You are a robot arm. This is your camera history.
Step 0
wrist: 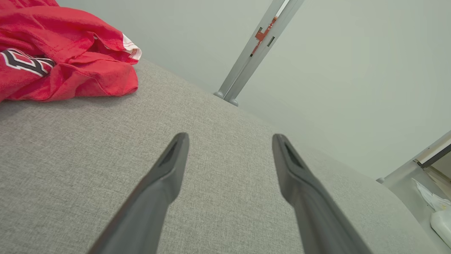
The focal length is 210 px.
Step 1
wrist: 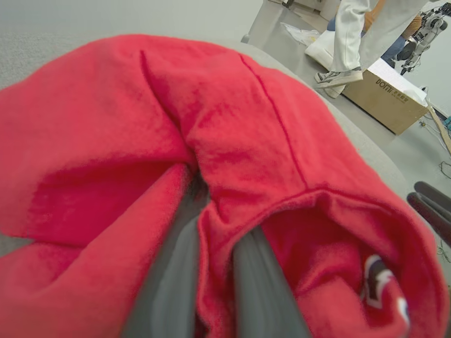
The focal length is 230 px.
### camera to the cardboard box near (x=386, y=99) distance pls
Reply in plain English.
I'd estimate 65.6 inches.

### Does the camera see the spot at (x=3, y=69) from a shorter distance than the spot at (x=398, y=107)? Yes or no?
Yes.

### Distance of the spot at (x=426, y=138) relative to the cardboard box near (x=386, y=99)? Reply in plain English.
roughly 29.4 inches

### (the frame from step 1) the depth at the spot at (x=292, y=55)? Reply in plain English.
Approximately 81.7 inches.

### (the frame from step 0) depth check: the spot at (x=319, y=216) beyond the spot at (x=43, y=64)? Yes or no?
No.

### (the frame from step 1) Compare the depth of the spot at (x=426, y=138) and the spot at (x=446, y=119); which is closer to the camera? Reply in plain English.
the spot at (x=426, y=138)

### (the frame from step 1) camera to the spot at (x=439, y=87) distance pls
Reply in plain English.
Close to 113.2 inches.

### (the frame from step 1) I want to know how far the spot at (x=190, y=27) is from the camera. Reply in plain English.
Its depth is about 30.9 inches.

